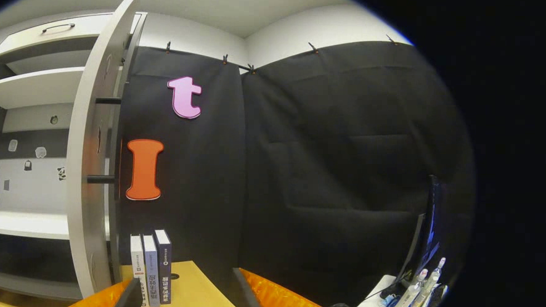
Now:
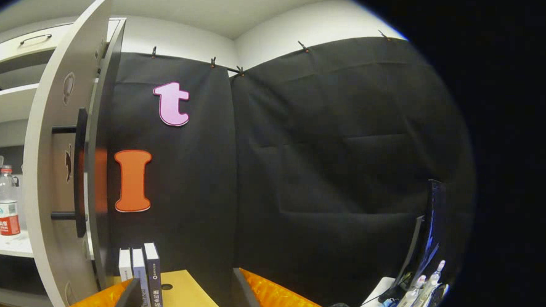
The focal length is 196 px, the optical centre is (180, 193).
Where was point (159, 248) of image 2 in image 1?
[169, 235]
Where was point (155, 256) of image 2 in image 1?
[167, 242]
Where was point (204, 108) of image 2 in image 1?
[215, 102]
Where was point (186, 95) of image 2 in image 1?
[198, 89]
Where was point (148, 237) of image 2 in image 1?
[158, 225]
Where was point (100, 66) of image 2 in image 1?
[124, 56]
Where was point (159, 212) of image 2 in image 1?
[169, 201]
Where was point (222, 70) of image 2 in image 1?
[233, 67]
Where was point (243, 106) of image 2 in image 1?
[253, 102]
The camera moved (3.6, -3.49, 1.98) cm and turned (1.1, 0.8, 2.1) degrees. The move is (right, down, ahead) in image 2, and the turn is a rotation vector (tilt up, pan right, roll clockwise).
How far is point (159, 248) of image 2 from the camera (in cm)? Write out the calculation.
Match in image 1: (169, 235)
Lens distortion: too large to triangulate
Estimated depth ≈ 98.8 cm
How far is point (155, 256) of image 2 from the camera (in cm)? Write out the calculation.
Match in image 1: (167, 242)
Lens distortion: too large to triangulate
Estimated depth ≈ 59.9 cm
